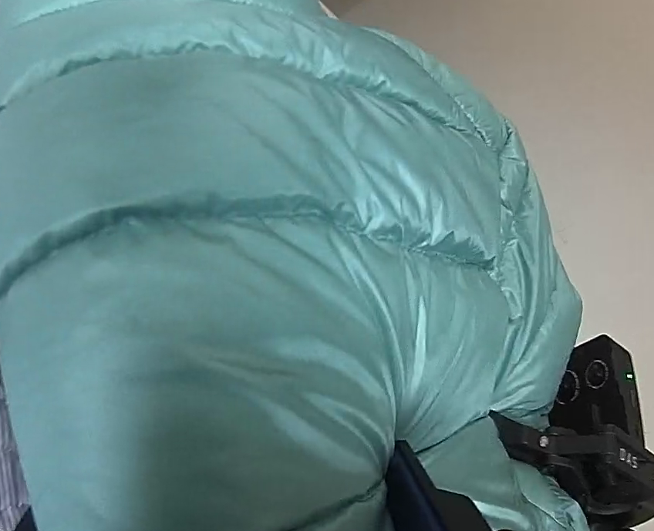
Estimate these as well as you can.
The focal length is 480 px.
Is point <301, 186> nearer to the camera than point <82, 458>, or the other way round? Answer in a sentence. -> Point <82, 458> is nearer the lens.
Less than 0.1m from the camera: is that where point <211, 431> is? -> yes
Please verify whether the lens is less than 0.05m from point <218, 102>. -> no
